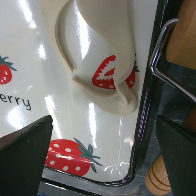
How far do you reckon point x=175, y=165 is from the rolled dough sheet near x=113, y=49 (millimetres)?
Straight line: 86 millimetres.
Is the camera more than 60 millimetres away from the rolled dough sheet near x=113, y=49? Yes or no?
yes
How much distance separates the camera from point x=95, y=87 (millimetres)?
Point x=95, y=87 sits about 152 millimetres away.
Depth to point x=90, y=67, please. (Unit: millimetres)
Somewhere near 142 millimetres.
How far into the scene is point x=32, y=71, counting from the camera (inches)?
Around 6.5 inches.
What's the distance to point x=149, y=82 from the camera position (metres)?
Close to 0.123 metres.
